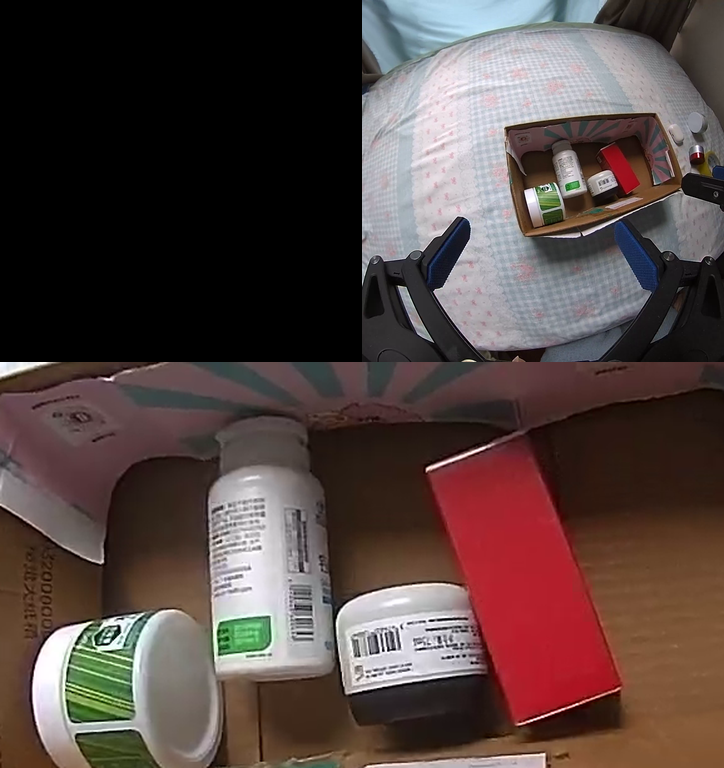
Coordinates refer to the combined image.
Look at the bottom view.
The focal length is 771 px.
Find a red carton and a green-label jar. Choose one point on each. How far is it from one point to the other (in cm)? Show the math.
Red carton: at (519, 573), depth ≈ 27.6 cm
Green-label jar: at (124, 679), depth ≈ 27.3 cm
Gap across the image ≈ 15.1 cm
Depth gap = 27.6 - 27.3 = 0.3 cm
Straight-line distance = √(gap across the image² + depth gap²) = √(15.1² + 0.3²) = 15.1 cm
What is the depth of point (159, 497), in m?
0.35
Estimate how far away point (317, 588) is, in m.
0.30
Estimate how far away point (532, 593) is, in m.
0.27
